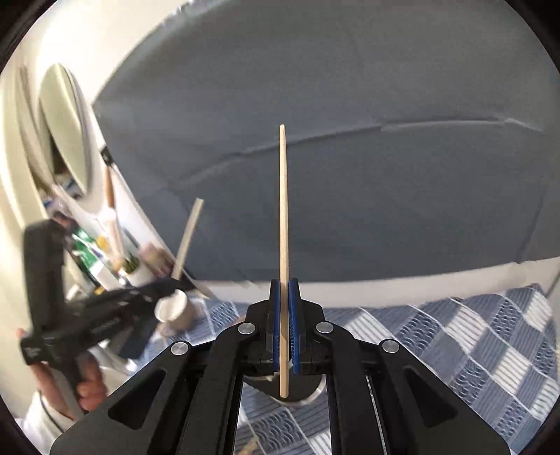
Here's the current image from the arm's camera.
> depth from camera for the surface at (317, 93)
23.5 cm
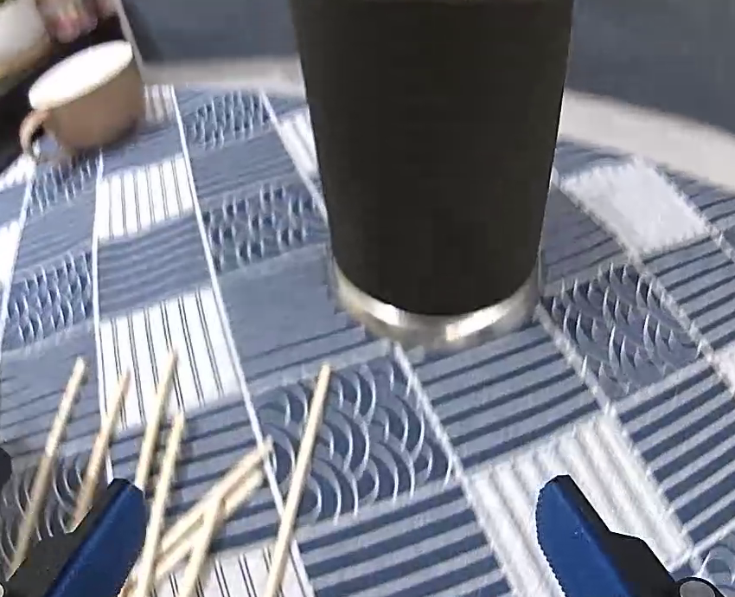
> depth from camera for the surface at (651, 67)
34.3 cm
